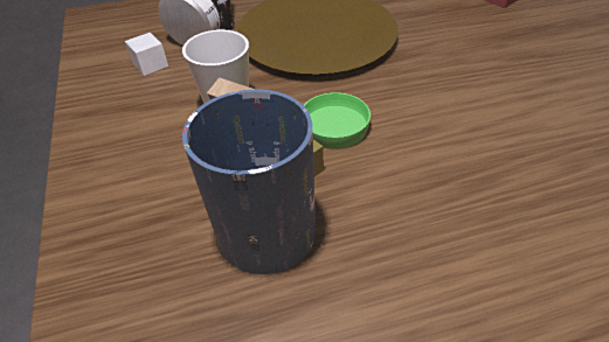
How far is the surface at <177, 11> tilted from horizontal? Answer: 90°
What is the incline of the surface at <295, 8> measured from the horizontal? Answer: 16°
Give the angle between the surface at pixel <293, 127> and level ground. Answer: 89°
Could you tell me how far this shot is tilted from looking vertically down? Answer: 45°
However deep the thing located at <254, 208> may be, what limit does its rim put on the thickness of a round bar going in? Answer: 9.8 cm
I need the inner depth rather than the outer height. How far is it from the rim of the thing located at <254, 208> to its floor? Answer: 13.4 cm
